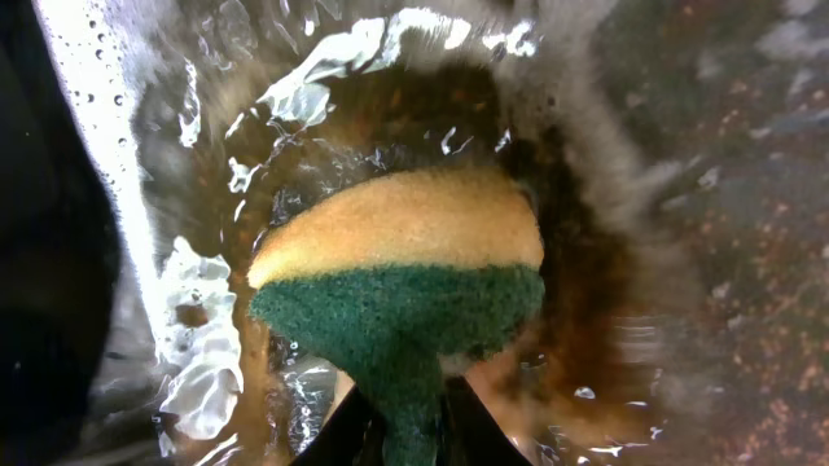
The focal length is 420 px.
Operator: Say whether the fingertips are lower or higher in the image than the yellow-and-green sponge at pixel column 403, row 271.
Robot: Lower.
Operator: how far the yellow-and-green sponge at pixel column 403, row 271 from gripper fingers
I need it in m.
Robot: Approximately 0.03 m.
